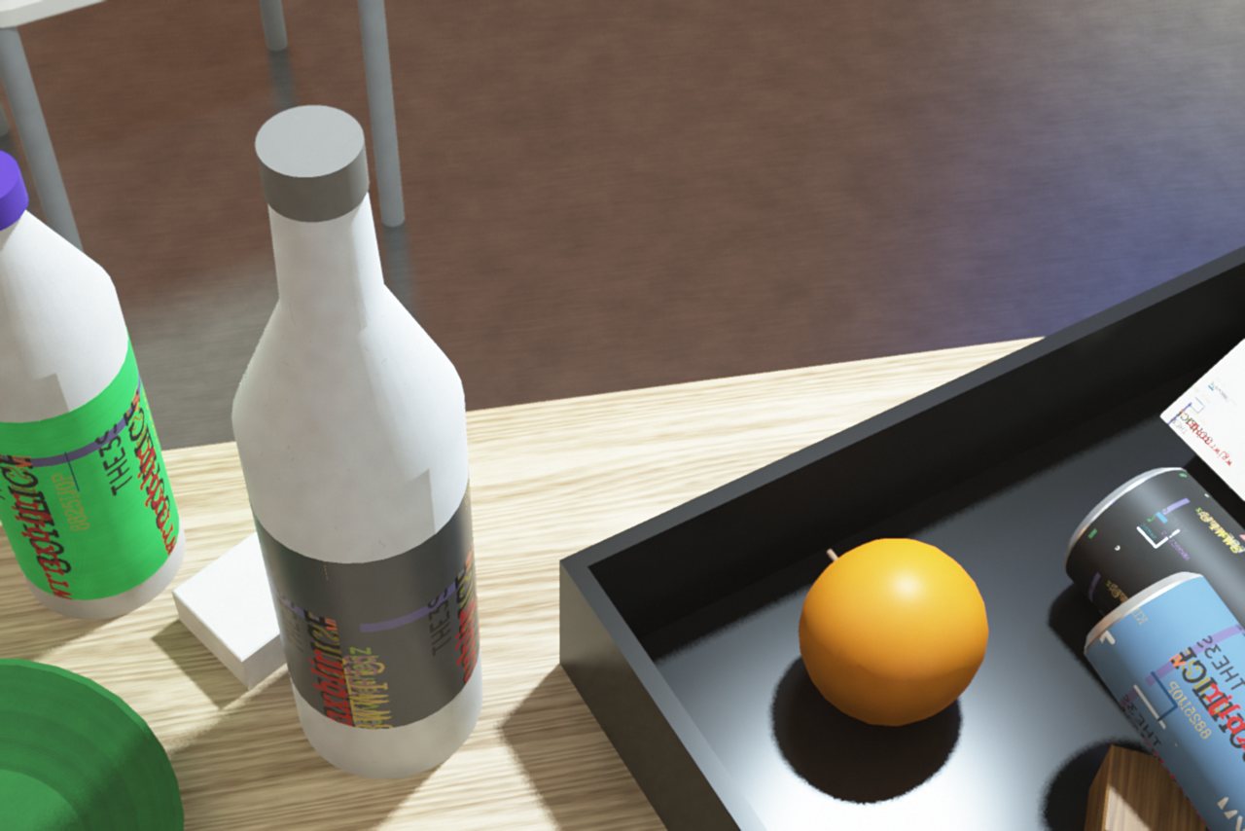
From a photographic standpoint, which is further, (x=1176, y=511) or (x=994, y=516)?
(x=994, y=516)

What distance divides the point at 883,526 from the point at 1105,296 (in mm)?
1399

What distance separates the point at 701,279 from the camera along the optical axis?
2.08m

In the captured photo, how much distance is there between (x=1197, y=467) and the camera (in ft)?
2.62

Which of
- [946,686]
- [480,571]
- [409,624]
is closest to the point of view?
[409,624]

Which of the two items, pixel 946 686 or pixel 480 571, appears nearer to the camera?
pixel 946 686

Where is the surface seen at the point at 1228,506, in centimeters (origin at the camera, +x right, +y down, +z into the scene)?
(27.5, 4.1, 78.5)

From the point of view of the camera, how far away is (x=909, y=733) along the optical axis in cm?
70.6

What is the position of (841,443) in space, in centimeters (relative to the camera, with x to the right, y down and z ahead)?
(9.0, 1.1, 71.0)

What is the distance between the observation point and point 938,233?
84.24 inches

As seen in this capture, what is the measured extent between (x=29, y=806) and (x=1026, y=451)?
0.46 meters

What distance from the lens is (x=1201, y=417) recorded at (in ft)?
2.43

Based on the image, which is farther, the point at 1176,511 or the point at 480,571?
the point at 480,571

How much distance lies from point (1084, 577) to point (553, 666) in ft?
0.73

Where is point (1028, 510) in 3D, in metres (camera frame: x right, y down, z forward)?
(0.183, 0.043, 0.781)

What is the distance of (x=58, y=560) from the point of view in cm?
70.0

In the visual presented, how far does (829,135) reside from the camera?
7.382ft

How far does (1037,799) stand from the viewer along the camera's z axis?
68.9 cm

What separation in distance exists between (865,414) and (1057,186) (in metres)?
1.48

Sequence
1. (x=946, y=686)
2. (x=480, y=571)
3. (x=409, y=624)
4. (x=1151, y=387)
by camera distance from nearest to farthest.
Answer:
(x=409, y=624)
(x=946, y=686)
(x=480, y=571)
(x=1151, y=387)

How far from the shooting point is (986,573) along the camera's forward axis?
75.8cm

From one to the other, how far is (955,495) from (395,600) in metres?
0.30

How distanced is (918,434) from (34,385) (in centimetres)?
35.6
